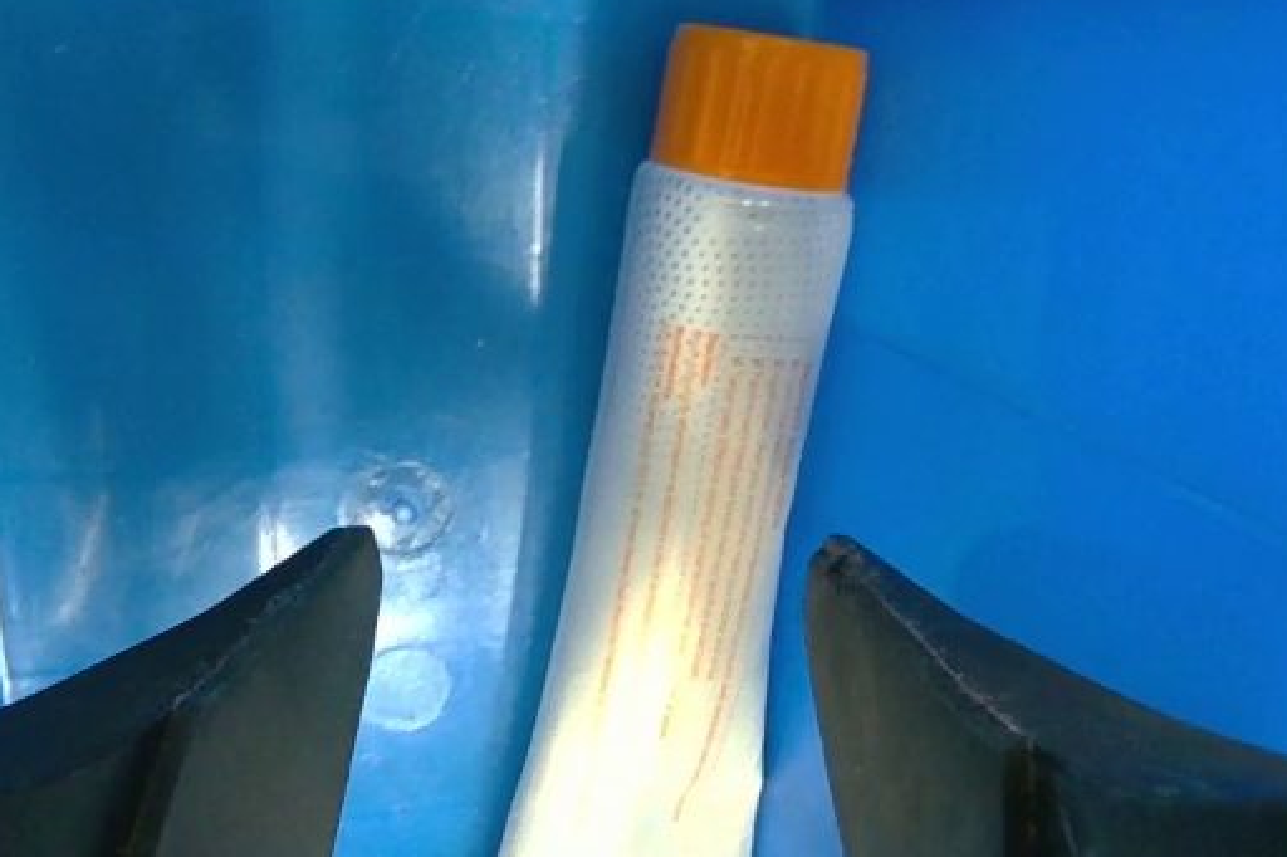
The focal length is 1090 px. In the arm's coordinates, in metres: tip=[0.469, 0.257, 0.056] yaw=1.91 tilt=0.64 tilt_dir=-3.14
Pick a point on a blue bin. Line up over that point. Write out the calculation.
Blue bin: pixel (104, 119)
Spot straight below the gripper: (537, 483)
Offset right in the picture: about -0.059 m
Offset up in the picture: about 0.058 m
Picture right, in the arm's axes = (cos(yaw), sin(yaw)) = (cos(1.91), sin(1.91)) = (-0.333, 0.943)
Picture up, in the arm's axes = (-sin(yaw), cos(yaw)) = (-0.943, -0.333)
Move = offset right * picture right + offset up * picture up = -0.059 * (-0.333, 0.943) + 0.058 * (-0.943, -0.333) = (-0.035, -0.075) m
Target = tip + move = (0.469, 0.257) + (-0.035, -0.075) = (0.434, 0.182) m
Length of the move = sqrt((-0.035)^2 + (-0.075)^2) = 0.083 m
Lined up already (within 0.02 m)? 0.083 >= 0.02, so no
